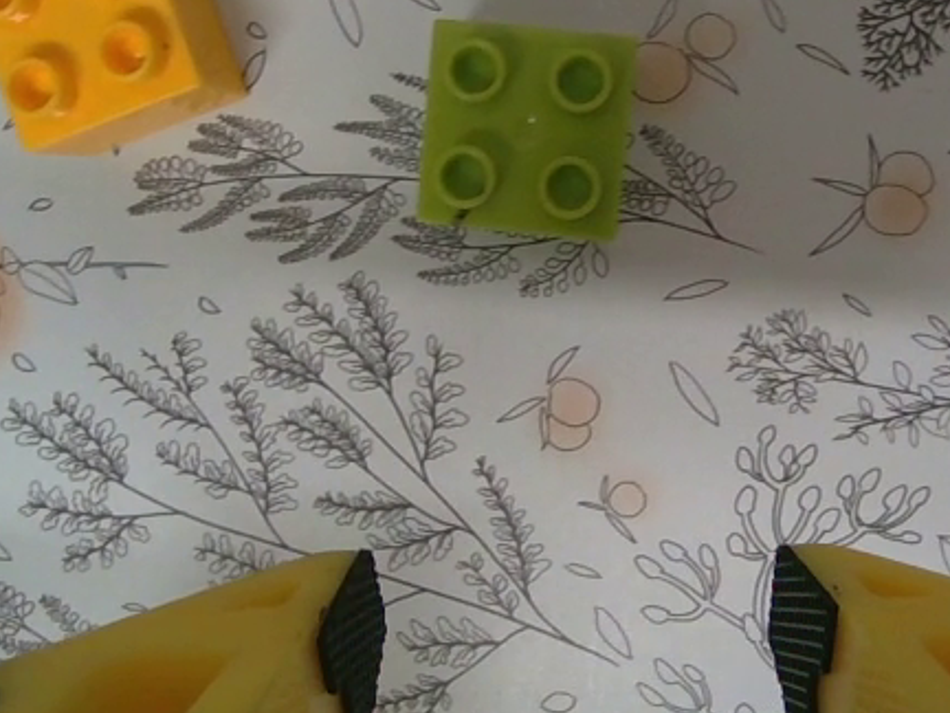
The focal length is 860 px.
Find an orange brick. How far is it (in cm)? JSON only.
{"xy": [93, 14], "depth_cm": 13.4}
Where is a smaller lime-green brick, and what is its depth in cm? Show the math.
Position in the image: (528, 102)
Endpoints: (425, 120), (628, 141)
Size in the image = sqrt((628 - 425)^2 + (141 - 120)^2) = 204 px
Physical size: about 3.1 cm
Depth = focal length * physical size / size in the image = 860 * 3.1 / 204 = 13.1 cm
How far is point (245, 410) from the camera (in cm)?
15.8
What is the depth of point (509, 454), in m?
0.157
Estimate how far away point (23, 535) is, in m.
0.162
